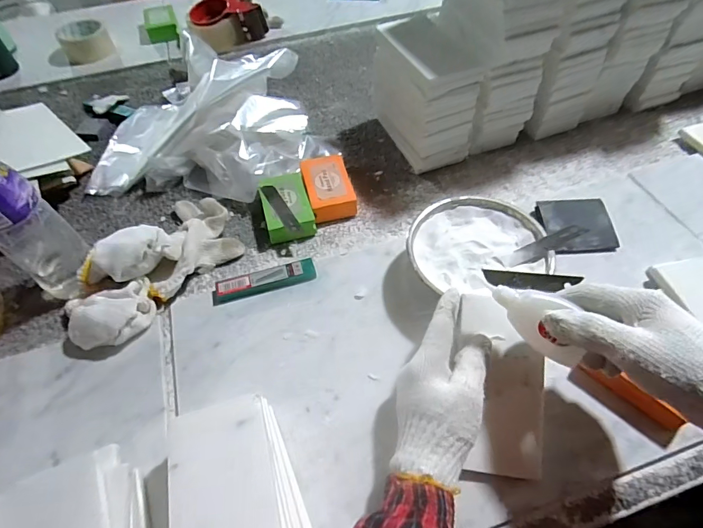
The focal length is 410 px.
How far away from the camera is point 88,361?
1.397ft

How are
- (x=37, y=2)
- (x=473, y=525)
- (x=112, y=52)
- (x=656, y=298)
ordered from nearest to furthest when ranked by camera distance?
(x=656, y=298) → (x=473, y=525) → (x=112, y=52) → (x=37, y=2)

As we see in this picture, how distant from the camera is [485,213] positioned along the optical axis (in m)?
0.480

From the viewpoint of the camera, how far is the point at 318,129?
0.658 m

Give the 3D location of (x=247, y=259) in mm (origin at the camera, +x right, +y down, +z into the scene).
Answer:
(-129, -6, 511)

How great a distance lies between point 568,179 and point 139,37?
840 millimetres

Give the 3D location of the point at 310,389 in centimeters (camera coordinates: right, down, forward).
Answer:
(-4.0, 12.3, 40.4)

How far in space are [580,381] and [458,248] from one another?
0.175m

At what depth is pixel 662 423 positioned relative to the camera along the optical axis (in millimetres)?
366

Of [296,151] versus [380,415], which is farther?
[296,151]

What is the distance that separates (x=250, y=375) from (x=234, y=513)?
14.0cm

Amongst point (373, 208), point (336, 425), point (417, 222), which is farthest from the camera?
point (373, 208)

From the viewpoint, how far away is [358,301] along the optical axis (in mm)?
462

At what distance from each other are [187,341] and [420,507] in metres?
0.290

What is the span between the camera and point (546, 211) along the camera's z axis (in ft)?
1.680

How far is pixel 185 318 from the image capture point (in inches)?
18.04

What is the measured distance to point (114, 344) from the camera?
1.399 feet

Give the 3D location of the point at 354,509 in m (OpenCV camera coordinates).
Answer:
(0.003, 0.205, 0.344)

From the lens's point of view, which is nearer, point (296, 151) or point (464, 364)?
point (464, 364)

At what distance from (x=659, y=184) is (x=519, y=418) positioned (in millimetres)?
414

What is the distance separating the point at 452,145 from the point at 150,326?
44.5 cm

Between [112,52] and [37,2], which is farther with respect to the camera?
[37,2]

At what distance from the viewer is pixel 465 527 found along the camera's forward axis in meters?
0.332
